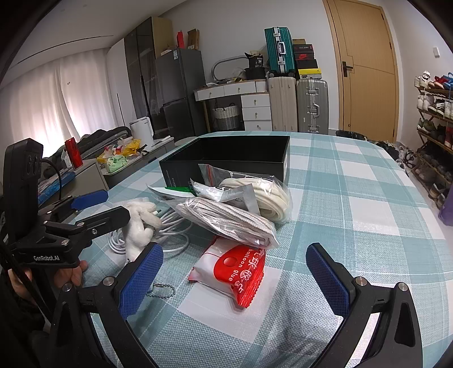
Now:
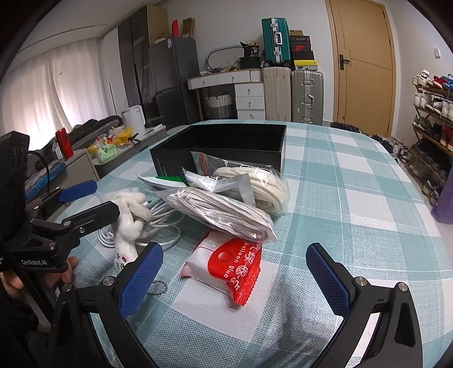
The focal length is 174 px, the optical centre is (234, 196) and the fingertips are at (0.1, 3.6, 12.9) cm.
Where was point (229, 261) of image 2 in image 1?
[234, 266]
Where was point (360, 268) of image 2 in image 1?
[362, 272]
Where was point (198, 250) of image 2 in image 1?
[205, 256]
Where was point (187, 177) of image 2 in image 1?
[195, 187]
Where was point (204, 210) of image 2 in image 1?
[211, 218]
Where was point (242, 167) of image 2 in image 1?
[246, 177]
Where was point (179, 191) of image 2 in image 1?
[188, 200]
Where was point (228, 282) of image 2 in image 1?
[233, 285]
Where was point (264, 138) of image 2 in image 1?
[267, 149]
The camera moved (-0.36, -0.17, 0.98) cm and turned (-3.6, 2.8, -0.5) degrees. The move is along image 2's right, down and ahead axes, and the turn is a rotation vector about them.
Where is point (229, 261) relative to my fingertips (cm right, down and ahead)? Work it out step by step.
Same point in image 1: (234, 266)
Lens distortion: small
Without the rotation = (234, 266) rotated by (3.6, -2.8, 0.5) degrees = (225, 254)
Disparity in y = 254 - 261 = -7 px, too small to triangulate
Estimated depth: about 13.0 cm
Right of the camera: about -0.4 cm
Down from the camera: about 5.1 cm
Offset = (right, down, depth) - fingertips = (-0.4, 5.1, 13.0) - (0.1, 3.6, 12.9) = (-0.5, 1.5, 0.1) cm
Would the fingertips close on that exact spot? maybe
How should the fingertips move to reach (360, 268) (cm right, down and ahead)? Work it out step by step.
Same point in image 1: (362, 272)
Lens distortion: large, but it has little effect on this depth
Without the rotation = (362, 272) rotated by (3.6, -2.8, 0.5) degrees = (346, 258)
Disparity in x = 346 - 360 = -14 px
Pixels from centre = 346 - 234 = 112 px
Depth = (focal length * move right - pixels from centre * move ahead) / disparity = (174 * (-0.36) - 112 * 0.98) / (-14) = (-62.64 - 109.76) / (-14) = -172.4 / (-14) = 12.3 cm
Right of the camera: about 12.0 cm
Down from the camera: about 6.8 cm
Offset = (right, down, depth) - fingertips = (12.0, 6.8, 12.3) - (0.1, 3.6, 12.9) = (11.9, 3.2, -0.6) cm
Would the fingertips close on that exact spot? no
